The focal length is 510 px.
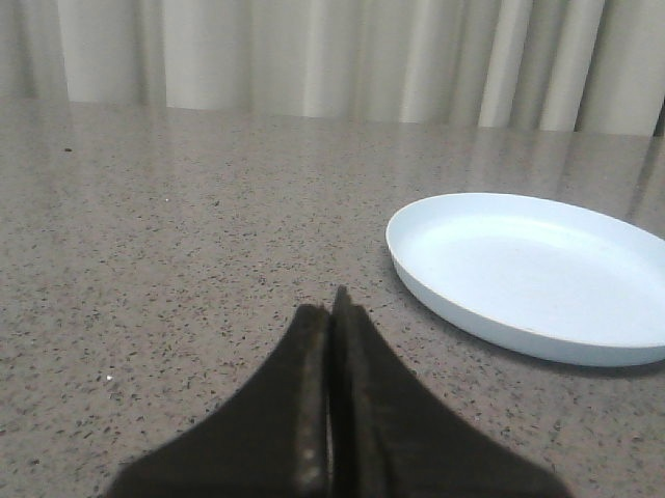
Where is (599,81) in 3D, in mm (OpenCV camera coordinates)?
(363, -198, 702)

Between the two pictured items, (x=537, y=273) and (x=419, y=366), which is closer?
(x=419, y=366)

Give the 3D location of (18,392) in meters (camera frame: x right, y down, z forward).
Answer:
(-0.125, 0.066, 0.204)

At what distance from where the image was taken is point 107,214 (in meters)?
0.362

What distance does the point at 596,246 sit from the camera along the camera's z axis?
35.7 cm

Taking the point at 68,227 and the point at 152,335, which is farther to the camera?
the point at 68,227

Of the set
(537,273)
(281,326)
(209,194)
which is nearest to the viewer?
(281,326)

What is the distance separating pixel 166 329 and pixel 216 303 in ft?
0.101

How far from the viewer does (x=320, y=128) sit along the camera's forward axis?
2.107 feet

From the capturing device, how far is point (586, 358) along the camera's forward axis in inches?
9.20

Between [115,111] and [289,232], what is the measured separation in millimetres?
406

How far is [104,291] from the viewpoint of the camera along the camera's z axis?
0.274 meters

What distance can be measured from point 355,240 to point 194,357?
153 millimetres

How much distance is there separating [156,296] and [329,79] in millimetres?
474

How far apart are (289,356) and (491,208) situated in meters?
0.327

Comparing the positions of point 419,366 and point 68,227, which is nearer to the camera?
point 419,366

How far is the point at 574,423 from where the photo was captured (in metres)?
0.208

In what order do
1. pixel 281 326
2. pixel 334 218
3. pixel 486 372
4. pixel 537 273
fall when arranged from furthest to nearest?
pixel 334 218
pixel 537 273
pixel 281 326
pixel 486 372

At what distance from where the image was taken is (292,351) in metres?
0.094

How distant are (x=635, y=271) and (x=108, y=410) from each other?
30.9 centimetres

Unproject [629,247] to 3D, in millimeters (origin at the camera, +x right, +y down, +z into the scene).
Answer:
(198, 14, 343)

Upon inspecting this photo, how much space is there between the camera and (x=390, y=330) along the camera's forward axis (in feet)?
0.848

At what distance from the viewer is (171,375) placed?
21.8 centimetres
